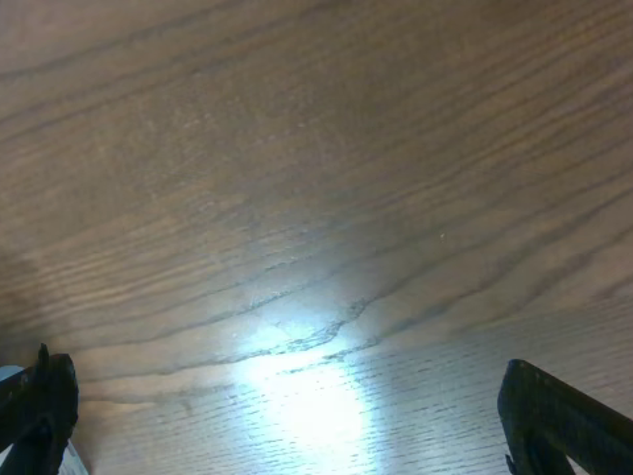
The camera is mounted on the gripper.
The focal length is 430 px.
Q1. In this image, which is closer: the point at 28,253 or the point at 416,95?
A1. point at 416,95

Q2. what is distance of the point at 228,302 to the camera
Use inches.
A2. 10.4

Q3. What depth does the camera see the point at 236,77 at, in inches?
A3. 9.0

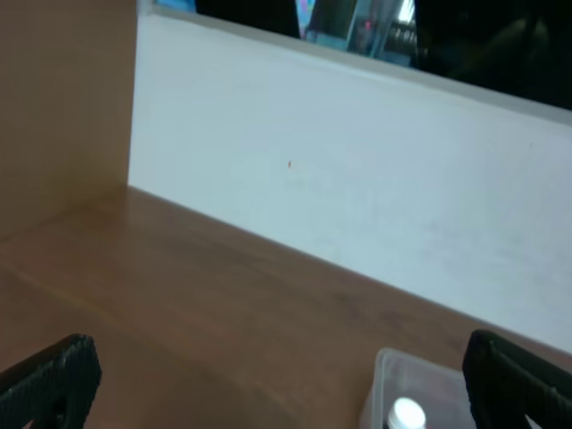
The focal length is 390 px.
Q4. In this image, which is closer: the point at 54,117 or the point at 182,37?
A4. point at 54,117

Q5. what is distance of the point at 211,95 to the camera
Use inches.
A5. 28.8

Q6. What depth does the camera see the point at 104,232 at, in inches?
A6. 26.7

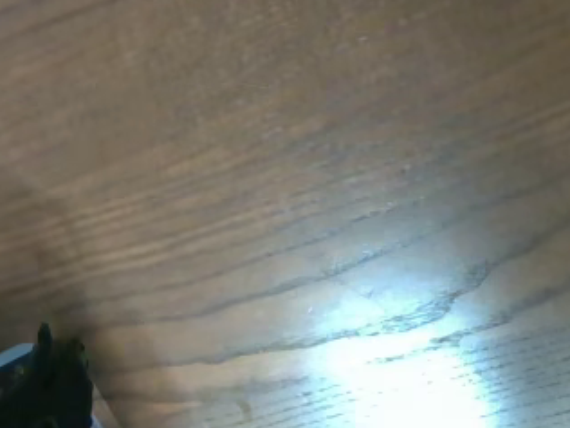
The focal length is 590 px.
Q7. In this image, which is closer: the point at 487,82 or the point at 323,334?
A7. point at 487,82

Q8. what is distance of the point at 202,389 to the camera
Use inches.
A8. 12.1

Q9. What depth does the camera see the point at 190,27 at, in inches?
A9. 9.9

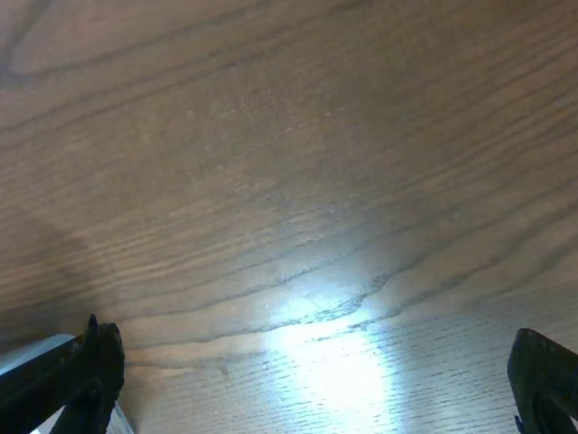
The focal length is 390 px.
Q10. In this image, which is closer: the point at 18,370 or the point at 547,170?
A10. point at 18,370

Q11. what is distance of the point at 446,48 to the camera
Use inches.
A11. 8.3

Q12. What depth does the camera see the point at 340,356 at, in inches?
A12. 10.7

